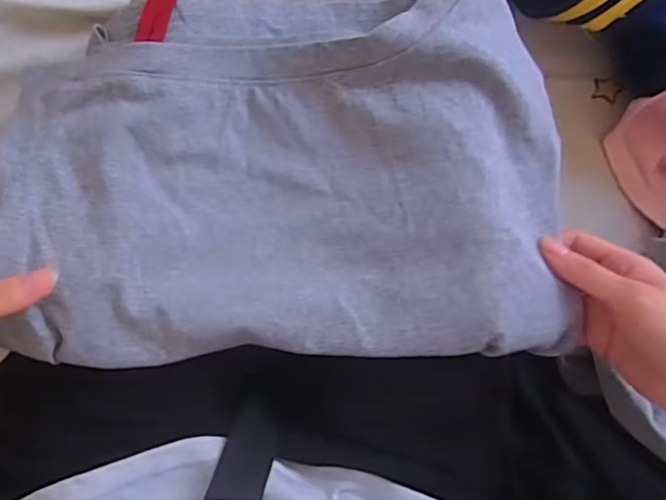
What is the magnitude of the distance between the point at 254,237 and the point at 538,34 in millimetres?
316

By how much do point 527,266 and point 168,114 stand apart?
0.766ft

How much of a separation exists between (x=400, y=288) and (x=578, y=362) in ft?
0.703

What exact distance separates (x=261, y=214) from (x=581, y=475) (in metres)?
0.291

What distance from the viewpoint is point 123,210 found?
0.324 meters

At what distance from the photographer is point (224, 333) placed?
1.126ft

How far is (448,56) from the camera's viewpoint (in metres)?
0.361

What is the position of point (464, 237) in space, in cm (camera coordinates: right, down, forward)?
(7.6, -0.8, 36.5)

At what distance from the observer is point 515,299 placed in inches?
14.61

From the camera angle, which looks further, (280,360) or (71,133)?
(280,360)

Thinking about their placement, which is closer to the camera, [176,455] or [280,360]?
[176,455]

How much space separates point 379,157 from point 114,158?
159 millimetres

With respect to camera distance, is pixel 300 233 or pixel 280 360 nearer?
pixel 300 233

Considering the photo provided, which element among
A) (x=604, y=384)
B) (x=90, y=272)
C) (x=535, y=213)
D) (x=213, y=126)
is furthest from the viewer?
(x=604, y=384)

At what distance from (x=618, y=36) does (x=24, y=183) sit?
46.2cm

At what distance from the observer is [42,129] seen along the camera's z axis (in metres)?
0.337

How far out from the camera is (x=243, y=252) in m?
0.362

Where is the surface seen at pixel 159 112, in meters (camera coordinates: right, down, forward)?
(-0.102, -0.081, 0.334)

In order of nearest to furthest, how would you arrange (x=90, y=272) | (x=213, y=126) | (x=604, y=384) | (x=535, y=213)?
1. (x=90, y=272)
2. (x=213, y=126)
3. (x=535, y=213)
4. (x=604, y=384)

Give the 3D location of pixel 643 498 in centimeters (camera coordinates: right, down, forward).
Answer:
(20.4, 16.5, 43.7)

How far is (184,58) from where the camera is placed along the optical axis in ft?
1.117

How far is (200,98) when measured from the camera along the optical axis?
344 millimetres

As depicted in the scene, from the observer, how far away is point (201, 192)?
356mm
